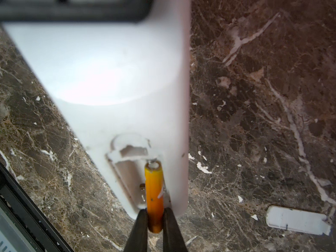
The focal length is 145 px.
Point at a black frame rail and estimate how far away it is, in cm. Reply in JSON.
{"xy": [16, 201], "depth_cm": 25.3}
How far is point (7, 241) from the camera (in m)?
0.263
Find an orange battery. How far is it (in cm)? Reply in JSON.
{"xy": [154, 189], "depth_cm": 7.4}
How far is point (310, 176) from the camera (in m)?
0.168
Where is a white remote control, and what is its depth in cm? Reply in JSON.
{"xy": [116, 78], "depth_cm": 3.9}
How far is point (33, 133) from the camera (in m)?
0.230
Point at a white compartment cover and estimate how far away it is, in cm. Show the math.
Position in the image: (298, 220)
Endpoints: (296, 231), (300, 210)
Apparent span = √((300 − 296)² + (231 − 210)²) = 21 px
Actual span ≈ 2.6 cm
Distance = focal length × actual span ÷ apparent span = 145 × 2.6 ÷ 21 = 18.0 cm
